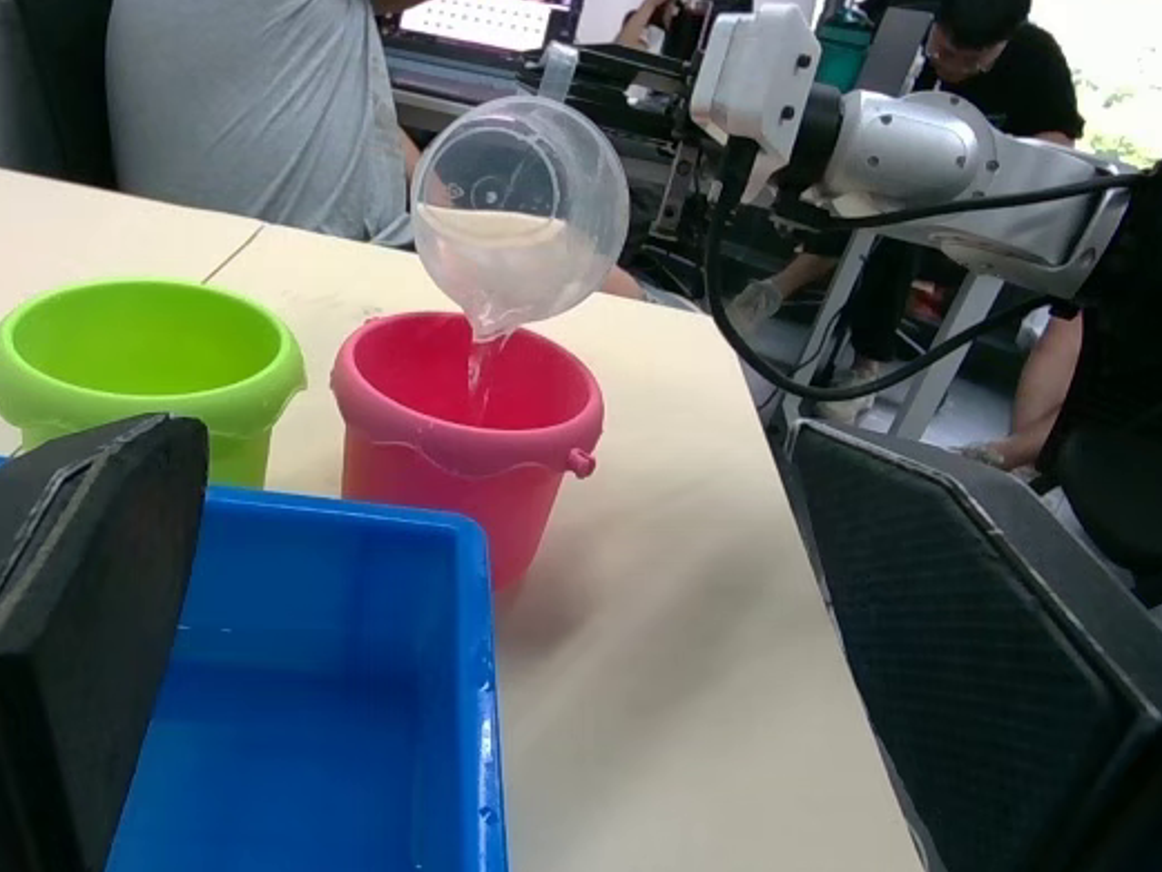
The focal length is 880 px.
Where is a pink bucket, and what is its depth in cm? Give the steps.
Position in the image: (420, 447)
Opposite edges: (340, 354), (558, 485)
Size in pixels = sqrt((558 - 340)**2 + (485 - 354)**2) = 254 px
Physical size ~ 9.9 cm
Distance from the camera = focal length * physical size / size in pixels = 880 * 9.9 / 254 = 34.3 cm
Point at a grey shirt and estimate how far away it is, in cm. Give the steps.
Position in the image: (250, 97)
Opposite edges: (110, 40), (380, 50)
Size in pixels = sqrt((380 - 110)**2 + (50 - 40)**2) = 270 px
Physical size ~ 32.2 cm
Distance from the camera = focal length * physical size / size in pixels = 880 * 32.2 / 270 = 104.9 cm
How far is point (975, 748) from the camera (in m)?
0.07
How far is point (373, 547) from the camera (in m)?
0.28
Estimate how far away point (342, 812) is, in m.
0.26
